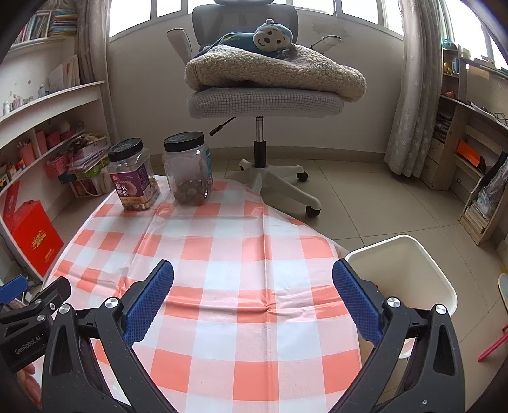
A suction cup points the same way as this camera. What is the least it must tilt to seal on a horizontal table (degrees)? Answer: 53 degrees.
